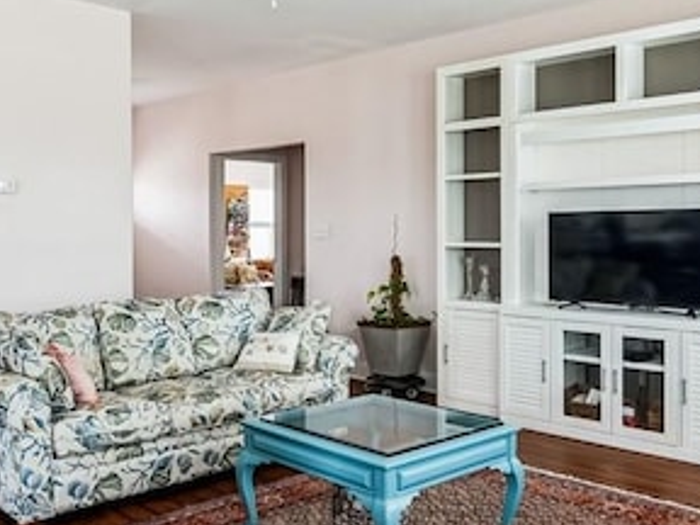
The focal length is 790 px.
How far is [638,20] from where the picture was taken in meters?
5.15

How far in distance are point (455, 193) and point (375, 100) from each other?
1.17 metres

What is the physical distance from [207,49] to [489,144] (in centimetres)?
243

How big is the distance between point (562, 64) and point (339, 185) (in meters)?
2.16

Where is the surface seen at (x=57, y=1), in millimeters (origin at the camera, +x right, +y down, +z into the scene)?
(-1903, -1695, 4901)

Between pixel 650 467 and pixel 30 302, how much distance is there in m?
3.80

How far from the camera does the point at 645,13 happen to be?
16.8ft

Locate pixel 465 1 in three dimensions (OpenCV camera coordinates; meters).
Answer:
(0.73, -1.71, 5.22)

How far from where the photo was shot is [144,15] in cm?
539

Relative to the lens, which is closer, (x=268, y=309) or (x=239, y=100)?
(x=268, y=309)

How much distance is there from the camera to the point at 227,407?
397cm

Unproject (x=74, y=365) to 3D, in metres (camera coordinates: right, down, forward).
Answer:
(-1.35, 0.50, 3.73)

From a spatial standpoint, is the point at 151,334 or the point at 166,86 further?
the point at 166,86

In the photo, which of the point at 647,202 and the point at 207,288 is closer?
the point at 647,202

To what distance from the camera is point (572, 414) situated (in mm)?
5151

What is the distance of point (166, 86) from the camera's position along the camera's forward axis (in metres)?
7.90

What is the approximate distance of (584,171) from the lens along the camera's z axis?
211 inches

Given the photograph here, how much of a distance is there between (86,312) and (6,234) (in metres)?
0.90

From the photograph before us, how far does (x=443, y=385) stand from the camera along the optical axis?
5816 millimetres

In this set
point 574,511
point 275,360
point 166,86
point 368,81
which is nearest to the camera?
point 574,511

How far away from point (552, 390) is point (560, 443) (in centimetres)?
35

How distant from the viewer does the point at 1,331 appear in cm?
384

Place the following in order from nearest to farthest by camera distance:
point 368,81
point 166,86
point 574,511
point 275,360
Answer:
point 574,511 → point 275,360 → point 368,81 → point 166,86
